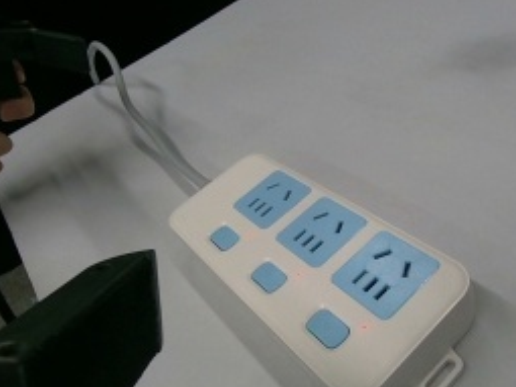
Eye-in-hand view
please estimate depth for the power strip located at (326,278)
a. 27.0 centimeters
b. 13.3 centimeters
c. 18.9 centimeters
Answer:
c.
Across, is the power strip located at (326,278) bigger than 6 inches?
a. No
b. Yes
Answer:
a.
